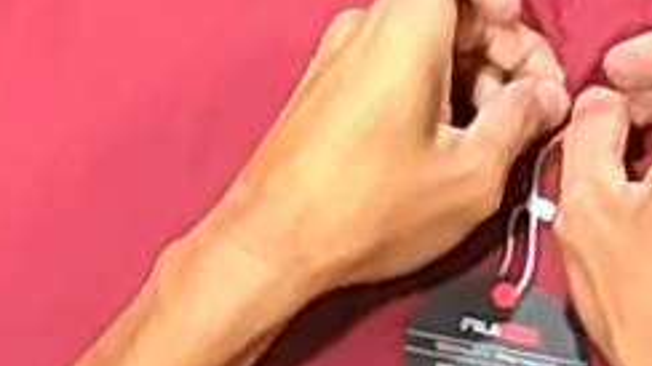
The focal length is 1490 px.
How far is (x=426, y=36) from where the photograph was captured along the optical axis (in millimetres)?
471

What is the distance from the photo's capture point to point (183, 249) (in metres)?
0.455

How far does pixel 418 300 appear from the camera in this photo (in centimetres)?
49.9

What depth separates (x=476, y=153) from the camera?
1.554ft

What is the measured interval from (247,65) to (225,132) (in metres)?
0.028

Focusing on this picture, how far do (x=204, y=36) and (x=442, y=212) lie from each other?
14.1cm

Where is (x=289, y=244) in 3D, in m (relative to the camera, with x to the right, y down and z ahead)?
(-0.011, 0.018, 0.442)

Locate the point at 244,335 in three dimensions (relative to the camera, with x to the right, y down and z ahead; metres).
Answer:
(-0.024, 0.044, 0.435)

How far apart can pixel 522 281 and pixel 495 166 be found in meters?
0.050

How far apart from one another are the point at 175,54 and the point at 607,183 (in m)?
0.172

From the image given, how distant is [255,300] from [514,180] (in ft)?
0.384

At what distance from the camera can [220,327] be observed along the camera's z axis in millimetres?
434

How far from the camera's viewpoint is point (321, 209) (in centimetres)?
44.5

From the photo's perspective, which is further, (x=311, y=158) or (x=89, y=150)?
(x=89, y=150)

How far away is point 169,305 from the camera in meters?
0.439

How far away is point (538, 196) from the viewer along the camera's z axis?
1.688 ft

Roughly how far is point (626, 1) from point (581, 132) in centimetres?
6.0

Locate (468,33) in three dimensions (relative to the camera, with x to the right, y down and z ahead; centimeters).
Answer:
(4.9, -5.1, 51.1)

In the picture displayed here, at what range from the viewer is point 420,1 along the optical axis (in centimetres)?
47.6

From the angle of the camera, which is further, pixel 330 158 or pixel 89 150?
pixel 89 150
